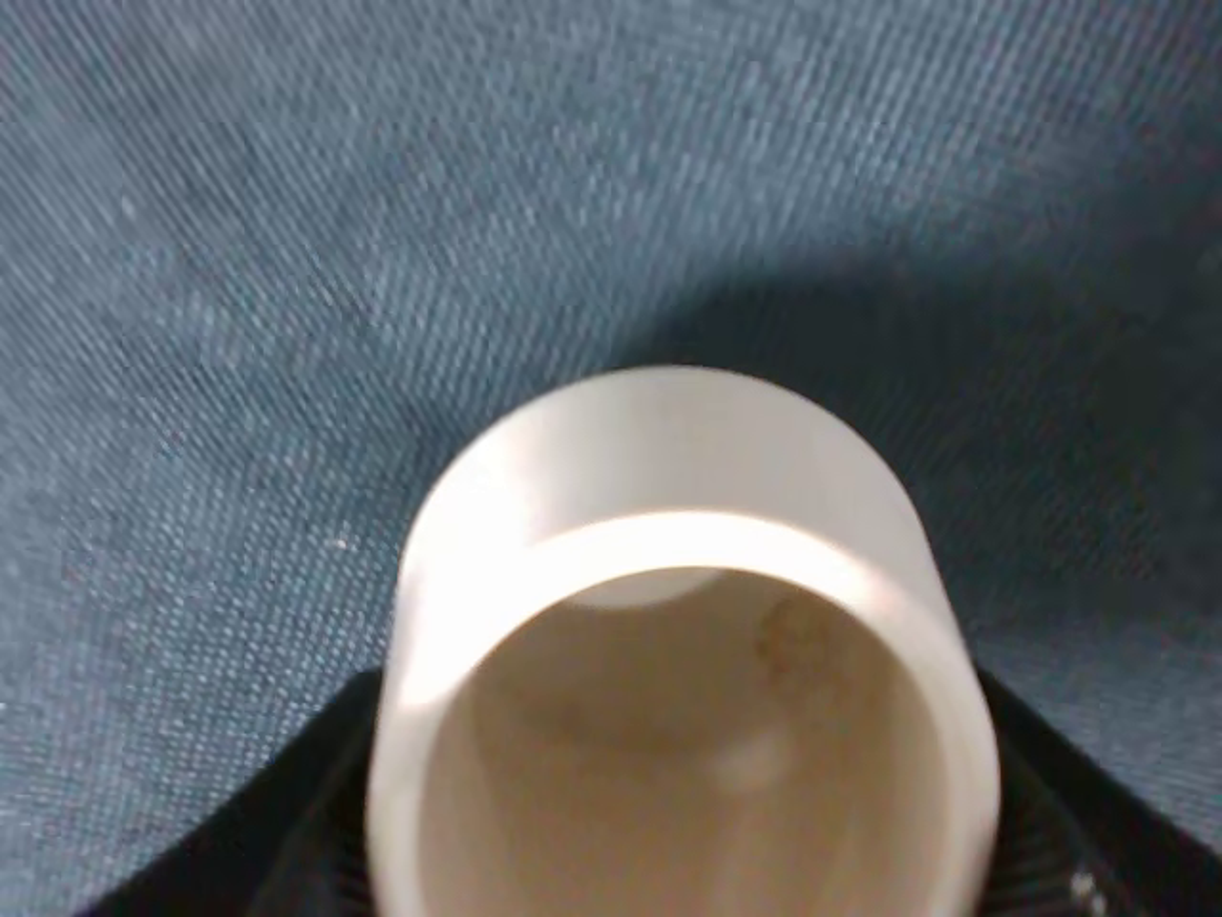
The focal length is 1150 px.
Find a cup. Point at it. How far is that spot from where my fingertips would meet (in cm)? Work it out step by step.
Where the fingertips would meet: pixel (653, 748), depth ≈ 12.4 cm
Cup: pixel (680, 692), depth ≈ 12.6 cm
Ahead = object depth - fingertip depth = 12.6 - 12.4 = 0.2 cm
Right of the fingertips ≈ 0.3 cm
Down from the fingertips ≈ -0.5 cm
Straight-line distance = √(ahead² + right² + down²) = √(0.2² + 0.3² + (-0.5)²) = 0.6 cm
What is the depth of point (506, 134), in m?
0.133
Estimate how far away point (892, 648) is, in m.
0.085
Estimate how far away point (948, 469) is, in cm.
15.4
